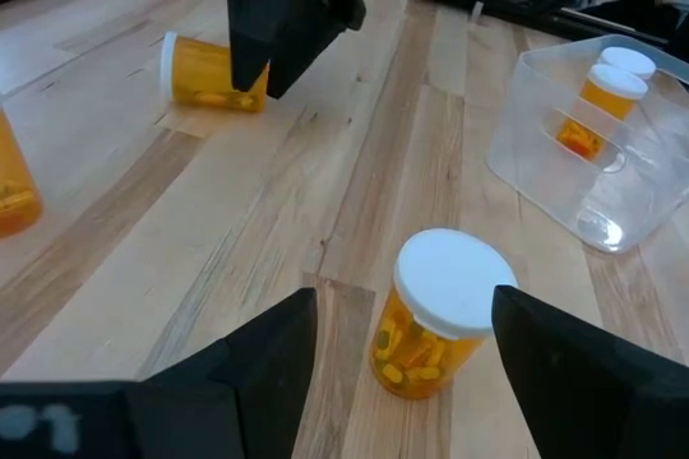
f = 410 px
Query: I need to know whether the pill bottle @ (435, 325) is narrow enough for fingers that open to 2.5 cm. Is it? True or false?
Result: False.
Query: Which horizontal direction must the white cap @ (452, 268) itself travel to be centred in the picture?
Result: Left.
